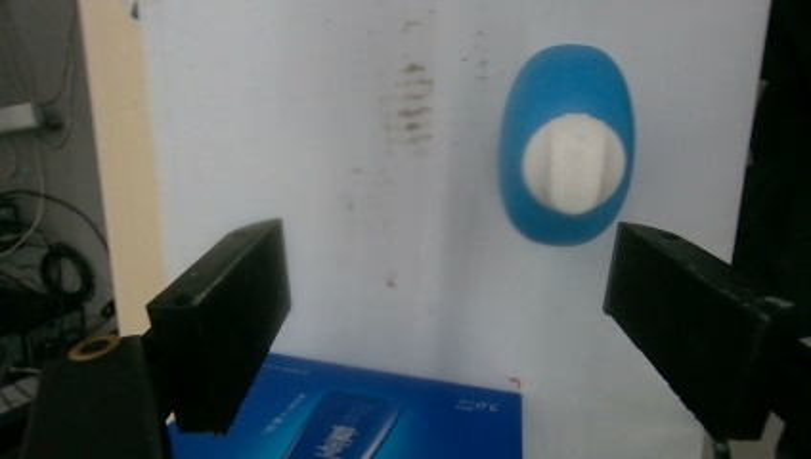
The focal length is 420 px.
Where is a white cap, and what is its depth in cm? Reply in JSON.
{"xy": [572, 167], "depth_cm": 13.3}
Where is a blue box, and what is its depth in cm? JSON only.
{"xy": [326, 410], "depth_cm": 31.7}
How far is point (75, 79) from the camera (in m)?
1.240
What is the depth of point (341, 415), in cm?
31.1
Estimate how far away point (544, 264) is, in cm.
33.1
